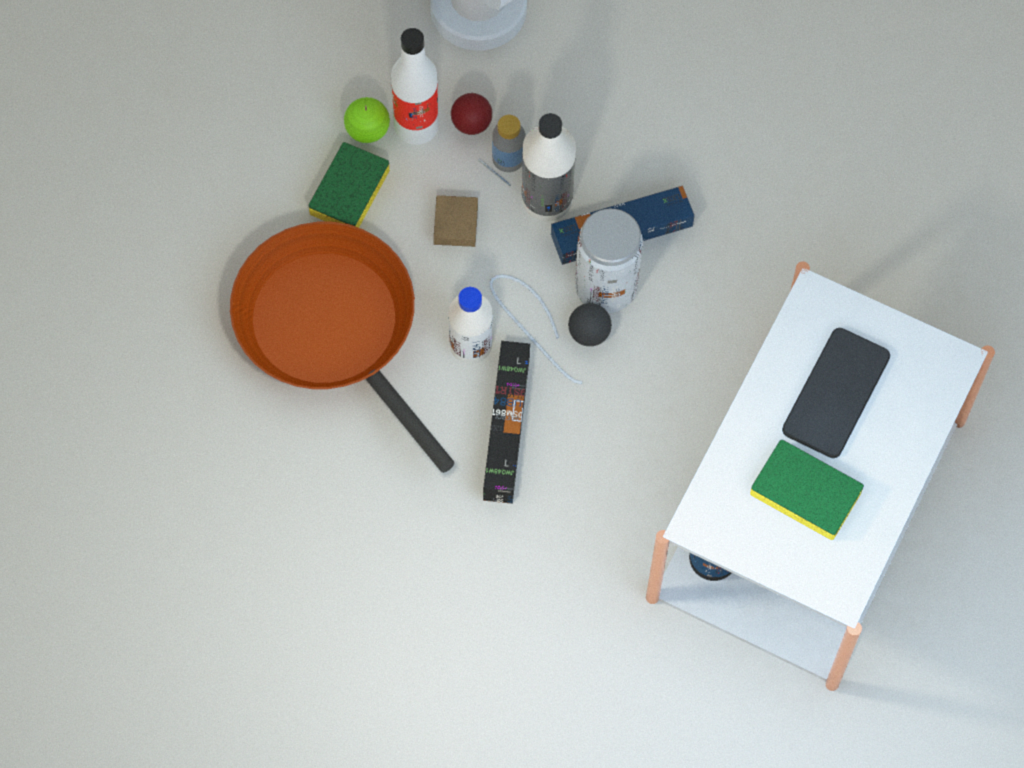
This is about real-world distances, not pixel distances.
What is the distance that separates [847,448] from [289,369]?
0.75 meters

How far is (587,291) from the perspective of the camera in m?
3.56

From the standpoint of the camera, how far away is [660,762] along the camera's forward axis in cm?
337.0

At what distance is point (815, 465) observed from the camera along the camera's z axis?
10.691 feet

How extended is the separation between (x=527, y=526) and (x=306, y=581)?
0.29m

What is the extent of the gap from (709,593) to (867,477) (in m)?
0.29

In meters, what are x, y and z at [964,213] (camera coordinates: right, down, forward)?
(0.604, -0.228, 3.671)

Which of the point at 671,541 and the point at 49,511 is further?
the point at 49,511

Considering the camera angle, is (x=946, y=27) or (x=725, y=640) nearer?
(x=725, y=640)

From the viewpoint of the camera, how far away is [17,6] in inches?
148.93

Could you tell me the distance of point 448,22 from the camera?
3.74 metres

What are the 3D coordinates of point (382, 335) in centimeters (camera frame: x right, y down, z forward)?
(-16.9, -6.3, 358.8)

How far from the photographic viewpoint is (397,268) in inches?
141.38

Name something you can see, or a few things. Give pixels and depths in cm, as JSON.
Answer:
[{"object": "sponge", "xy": [806, 489], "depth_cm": 324.6}, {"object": "ball", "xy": [471, 113], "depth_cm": 366.3}]

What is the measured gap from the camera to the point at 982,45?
12.378ft

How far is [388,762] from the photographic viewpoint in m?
3.37

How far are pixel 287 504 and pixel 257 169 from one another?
0.48m

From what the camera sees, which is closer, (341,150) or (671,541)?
(671,541)
